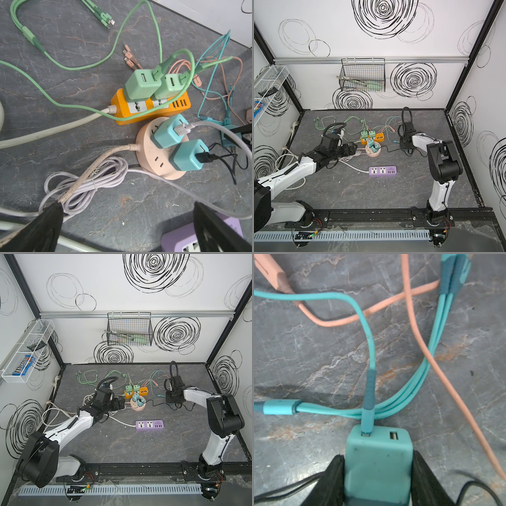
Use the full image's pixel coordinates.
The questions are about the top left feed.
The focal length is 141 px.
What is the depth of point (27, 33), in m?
0.203
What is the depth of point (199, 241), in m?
0.086
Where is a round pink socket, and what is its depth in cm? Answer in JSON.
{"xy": [148, 154], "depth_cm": 21.8}
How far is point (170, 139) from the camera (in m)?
0.194
